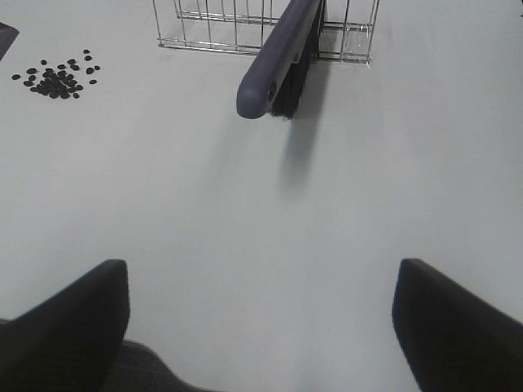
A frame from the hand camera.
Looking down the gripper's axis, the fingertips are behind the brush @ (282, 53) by 28 cm.
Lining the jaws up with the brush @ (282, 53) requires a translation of 2 cm right and 5 cm up.
